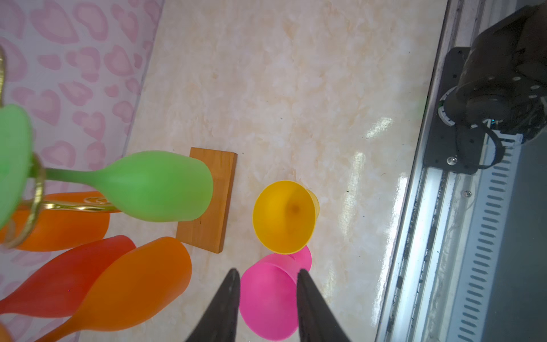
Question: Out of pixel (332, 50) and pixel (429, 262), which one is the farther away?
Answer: pixel (332, 50)

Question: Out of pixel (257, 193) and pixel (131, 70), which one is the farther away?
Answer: pixel (131, 70)

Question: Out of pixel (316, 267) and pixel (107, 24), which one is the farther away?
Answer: pixel (107, 24)

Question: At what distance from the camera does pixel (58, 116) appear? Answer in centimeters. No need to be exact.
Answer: approx. 45 centimetres

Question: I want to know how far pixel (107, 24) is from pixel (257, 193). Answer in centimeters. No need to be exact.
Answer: approx. 56 centimetres

